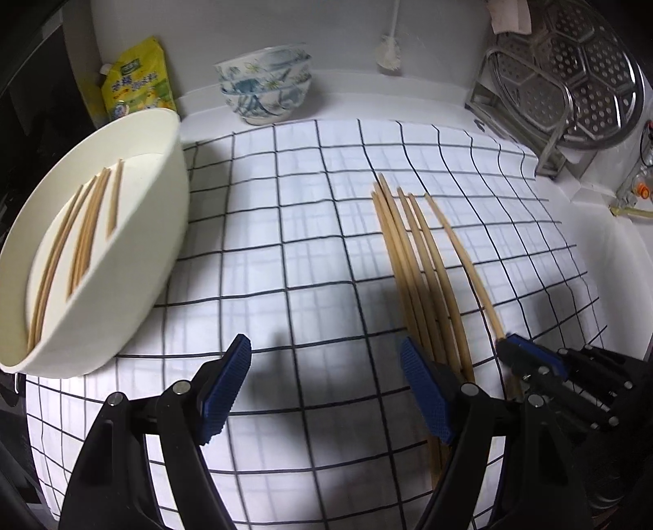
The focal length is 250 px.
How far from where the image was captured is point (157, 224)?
0.410 feet

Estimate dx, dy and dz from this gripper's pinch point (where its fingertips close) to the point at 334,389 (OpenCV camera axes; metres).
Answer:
(0.005, 0.034, 0.007)

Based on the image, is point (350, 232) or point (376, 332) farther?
point (350, 232)

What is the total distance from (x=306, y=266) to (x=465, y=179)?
207mm

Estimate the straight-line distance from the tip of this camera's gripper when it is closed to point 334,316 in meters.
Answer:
0.031

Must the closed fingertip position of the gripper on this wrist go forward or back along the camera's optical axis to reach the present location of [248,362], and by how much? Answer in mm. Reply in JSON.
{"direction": "back", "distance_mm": 21}

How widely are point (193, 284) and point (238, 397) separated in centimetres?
8.8

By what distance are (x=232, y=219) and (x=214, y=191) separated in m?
0.047

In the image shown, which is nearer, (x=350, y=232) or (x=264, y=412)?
(x=264, y=412)

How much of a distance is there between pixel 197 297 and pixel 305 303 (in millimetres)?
79

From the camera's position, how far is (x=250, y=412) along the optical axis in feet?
0.420

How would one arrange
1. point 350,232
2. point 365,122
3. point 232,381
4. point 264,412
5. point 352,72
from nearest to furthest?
point 232,381
point 264,412
point 350,232
point 365,122
point 352,72

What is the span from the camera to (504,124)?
310mm

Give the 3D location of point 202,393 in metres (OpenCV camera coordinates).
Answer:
(-0.042, 0.041, 0.070)

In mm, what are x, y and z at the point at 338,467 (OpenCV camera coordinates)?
(7, 113, 113)

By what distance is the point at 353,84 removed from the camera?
1.083 ft

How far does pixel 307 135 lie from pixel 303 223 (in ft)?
0.390

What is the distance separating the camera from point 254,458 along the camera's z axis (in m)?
0.113

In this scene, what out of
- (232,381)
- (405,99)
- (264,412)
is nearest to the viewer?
(232,381)

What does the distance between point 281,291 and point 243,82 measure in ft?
0.759

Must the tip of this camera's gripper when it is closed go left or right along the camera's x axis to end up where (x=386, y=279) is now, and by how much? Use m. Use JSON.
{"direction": "right", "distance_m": 0.043}

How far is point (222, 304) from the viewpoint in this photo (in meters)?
0.161

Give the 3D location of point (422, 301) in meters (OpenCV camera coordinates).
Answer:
(0.067, 0.020, 0.164)

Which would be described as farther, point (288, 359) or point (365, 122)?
point (365, 122)

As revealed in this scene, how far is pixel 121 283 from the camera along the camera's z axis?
0.339 feet

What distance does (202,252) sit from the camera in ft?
0.591

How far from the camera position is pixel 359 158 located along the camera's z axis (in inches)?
9.37
